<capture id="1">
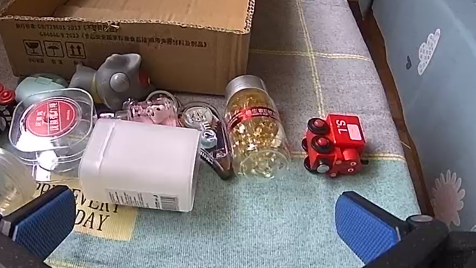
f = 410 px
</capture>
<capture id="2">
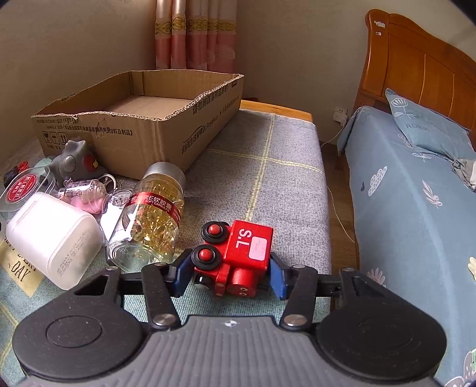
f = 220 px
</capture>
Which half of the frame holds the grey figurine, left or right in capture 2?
left
